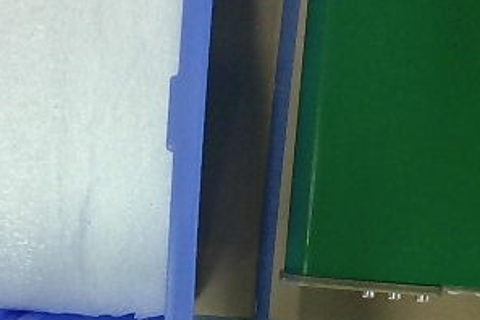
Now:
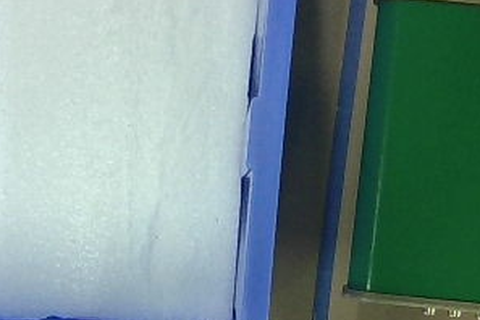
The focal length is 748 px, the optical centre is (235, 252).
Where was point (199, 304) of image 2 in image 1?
[134, 291]
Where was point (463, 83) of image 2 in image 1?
[397, 59]
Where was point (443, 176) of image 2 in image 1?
[379, 156]
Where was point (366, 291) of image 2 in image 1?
[302, 275]
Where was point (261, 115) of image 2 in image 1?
[182, 93]
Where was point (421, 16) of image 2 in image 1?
out of view
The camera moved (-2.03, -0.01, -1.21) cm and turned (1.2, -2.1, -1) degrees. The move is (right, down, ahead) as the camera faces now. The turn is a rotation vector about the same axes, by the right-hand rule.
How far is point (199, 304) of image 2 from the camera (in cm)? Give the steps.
In image 1: (134, 291)
Lens distortion: small
Without the rotation = (134, 291) rotated by (-1.2, 2.1, 1) degrees = (161, 305)
Disparity in x = 161 - 199 = -38 px
Pixels from centre = 161 - 235 = -74 px
Depth = (focal length * move right - pixels from centre * move ahead) / disparity = (748 * (-2.03) - (-74) * (-1.21)) / (-38) = (-1518.44 - 89.54) / (-38) = -1607.98 / (-38) = 42.3 cm
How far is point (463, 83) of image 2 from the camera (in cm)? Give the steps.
In image 1: (397, 59)
Lens distortion: small
Without the rotation = (397, 59) rotated by (-1.2, 2.1, 1) degrees = (428, 77)
Disparity in x = 428 - 463 = -35 px
Pixels from centre = 428 - 235 = 193 px
Depth = (focal length * move right - pixels from centre * move ahead) / disparity = (748 * (-2.03) - 193 * (-1.21)) / (-35) = (-1518.44 - (-233.53)) / (-35) = -1284.91 / (-35) = 36.7 cm
